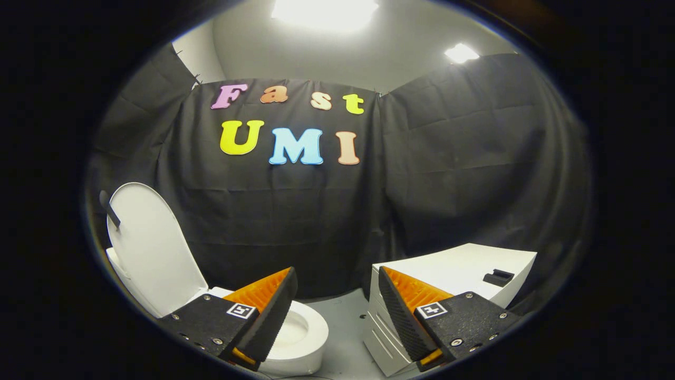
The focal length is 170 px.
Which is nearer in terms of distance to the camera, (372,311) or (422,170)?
(372,311)

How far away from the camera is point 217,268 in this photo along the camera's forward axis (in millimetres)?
814

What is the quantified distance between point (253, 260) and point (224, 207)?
1.391 ft

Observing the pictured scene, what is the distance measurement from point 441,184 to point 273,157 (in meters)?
1.065

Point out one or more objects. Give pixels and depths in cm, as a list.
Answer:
- grey floor [343,322]: 78.6 cm
- black cloth wall [316,221]: 111.8 cm

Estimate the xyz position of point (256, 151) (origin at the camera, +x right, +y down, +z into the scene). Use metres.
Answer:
(-0.576, -0.342, 1.005)

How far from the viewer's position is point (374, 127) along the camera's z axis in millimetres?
1337

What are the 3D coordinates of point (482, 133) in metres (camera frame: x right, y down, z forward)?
(0.792, -0.413, 0.684)

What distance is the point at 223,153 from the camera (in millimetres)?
913

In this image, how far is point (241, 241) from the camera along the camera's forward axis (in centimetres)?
91.3

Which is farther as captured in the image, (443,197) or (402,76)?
(402,76)

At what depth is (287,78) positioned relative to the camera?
45.00 inches

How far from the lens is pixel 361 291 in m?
1.217

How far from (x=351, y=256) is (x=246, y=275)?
2.534 ft

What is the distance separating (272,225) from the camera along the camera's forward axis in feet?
3.297

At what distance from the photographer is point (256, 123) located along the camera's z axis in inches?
39.93

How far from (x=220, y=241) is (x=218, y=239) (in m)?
0.022

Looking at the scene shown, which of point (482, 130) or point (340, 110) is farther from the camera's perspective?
point (340, 110)
